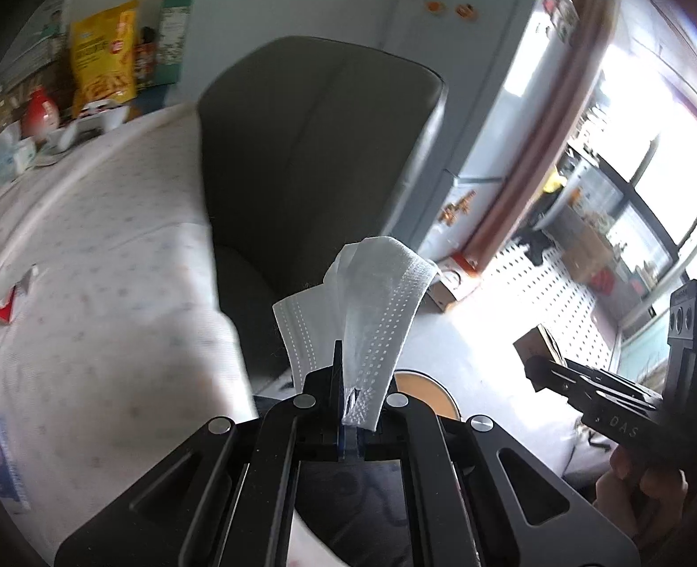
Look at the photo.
Judging by depth only, is the spot at pixel [288, 78] nearer to the viewer than the spot at pixel [347, 172]? No.
Find the depth of the spot at pixel [480, 84]. [cm] 55.9
the camera and the spot at pixel [289, 333] less than 20 cm apart? Yes.
Taking the spot at pixel [346, 428] as the reference, how far behind it is the spot at pixel [287, 306] in depth (cm)? 6.1
I'd like the distance from the camera to the spot at pixel [437, 56]. [cm] 60.9
